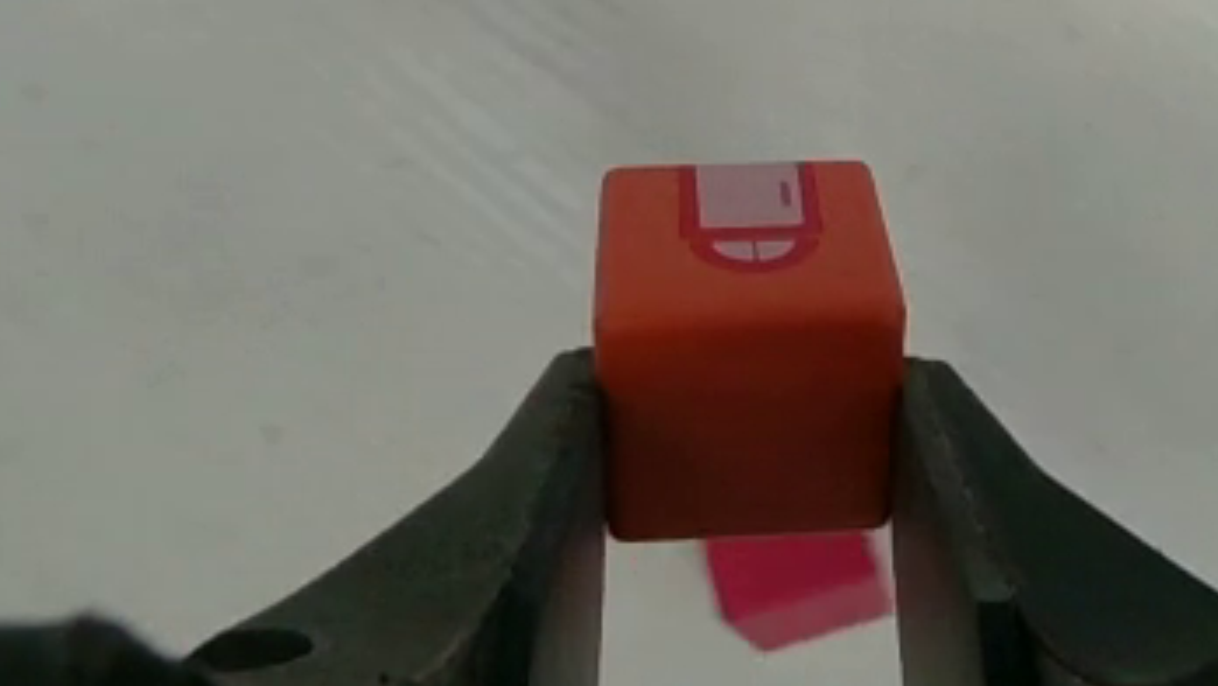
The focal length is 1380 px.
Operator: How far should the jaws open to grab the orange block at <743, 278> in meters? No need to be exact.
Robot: 0.03 meters
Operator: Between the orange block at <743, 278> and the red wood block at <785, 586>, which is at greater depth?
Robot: The red wood block
